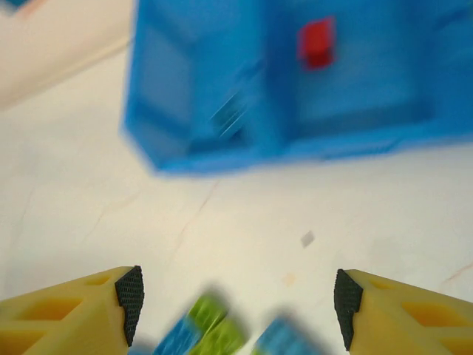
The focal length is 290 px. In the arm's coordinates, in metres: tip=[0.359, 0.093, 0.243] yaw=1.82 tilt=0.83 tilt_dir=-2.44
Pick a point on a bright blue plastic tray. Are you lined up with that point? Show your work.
Bright blue plastic tray: pixel (224, 97)
Where the gripper would land if lowered vertically: (333, 263)
Error right in the picture ≈ -0.127 m
Error up in the picture ≈ 0.215 m
Picture right, in the arm's axes = (cos(yaw), sin(yaw)) = (cos(1.82), sin(1.82)) = (-0.247, 0.969)
Picture up, in the arm's axes = (-sin(yaw), cos(yaw)) = (-0.969, -0.247)
Move = error right × picture right + error up × picture up = -0.127 × (-0.247, 0.969) + 0.215 × (-0.969, -0.247) = (-0.177, -0.176) m
Goal = tip + move = (0.359, 0.093) + (-0.177, -0.176) = (0.182, -0.083) m
Length of the move = √((-0.177)² + (-0.176)²) = 0.250 m
Lined up (within 0.02 m)? 0.250 ≥ 0.02, so no
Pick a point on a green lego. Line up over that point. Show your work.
Green lego: pixel (208, 312)
Where the gripper would land if lowered vertically: (333, 263)
Error right in the picture ≈ -0.136 m
Error up in the picture ≈ -0.055 m
Picture right, in the arm's axes = (cos(yaw), sin(yaw)) = (cos(1.82), sin(1.82)) = (-0.247, 0.969)
Picture up, in the arm's axes = (-sin(yaw), cos(yaw)) = (-0.969, -0.247)
Move = error right × picture right + error up × picture up = -0.136 × (-0.247, 0.969) + (-0.055) × (-0.969, -0.247) = (0.087, -0.118) m
Goal = tip + move = (0.359, 0.093) + (0.087, -0.118) = (0.446, -0.025) m
Length of the move = √(0.087² + (-0.118)²) = 0.147 m
Lined up before the move (within 0.02 m)? 0.147 ≥ 0.02, so no
